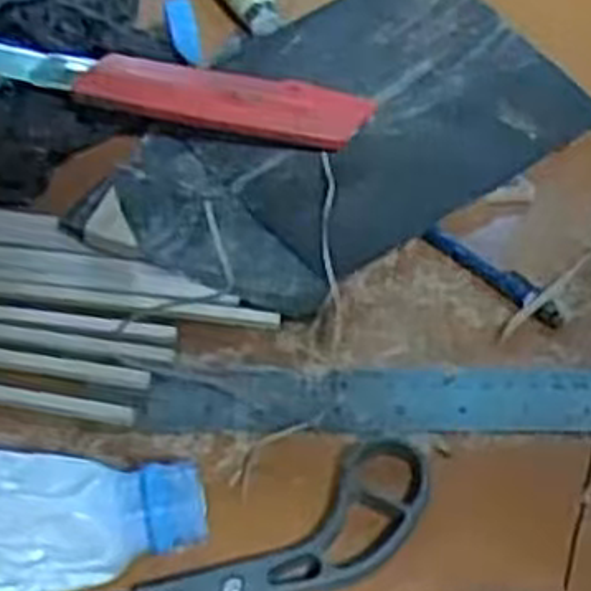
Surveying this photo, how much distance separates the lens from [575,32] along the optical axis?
657 millimetres

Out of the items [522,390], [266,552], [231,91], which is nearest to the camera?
[266,552]

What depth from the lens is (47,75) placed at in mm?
520

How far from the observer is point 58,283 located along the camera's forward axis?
49.7 cm

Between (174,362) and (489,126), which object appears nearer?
(174,362)

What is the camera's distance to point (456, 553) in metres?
0.433

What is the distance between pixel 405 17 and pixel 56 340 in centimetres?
24.0

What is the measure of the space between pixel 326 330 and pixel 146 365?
0.245 feet

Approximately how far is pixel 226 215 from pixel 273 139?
0.147 feet

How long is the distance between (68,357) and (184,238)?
7.2 centimetres

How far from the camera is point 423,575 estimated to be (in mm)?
427

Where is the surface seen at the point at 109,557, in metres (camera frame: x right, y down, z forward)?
(-0.062, 0.088, 0.403)

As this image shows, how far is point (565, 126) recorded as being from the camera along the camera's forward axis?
54.5cm

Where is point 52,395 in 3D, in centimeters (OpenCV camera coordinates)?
(-9.4, 3.9, 46.7)

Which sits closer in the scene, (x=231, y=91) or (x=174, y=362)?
(x=174, y=362)

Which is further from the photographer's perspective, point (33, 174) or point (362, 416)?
point (33, 174)

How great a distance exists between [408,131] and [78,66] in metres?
0.153

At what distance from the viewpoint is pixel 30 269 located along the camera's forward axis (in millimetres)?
502

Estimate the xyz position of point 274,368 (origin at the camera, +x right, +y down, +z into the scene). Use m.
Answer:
(-0.008, 0.030, 0.478)

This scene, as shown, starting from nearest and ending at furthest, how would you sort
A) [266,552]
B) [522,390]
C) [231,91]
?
[266,552]
[522,390]
[231,91]

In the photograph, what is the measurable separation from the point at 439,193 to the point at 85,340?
0.171 metres

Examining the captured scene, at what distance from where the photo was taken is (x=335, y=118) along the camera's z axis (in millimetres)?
542

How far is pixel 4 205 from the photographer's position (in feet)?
1.718
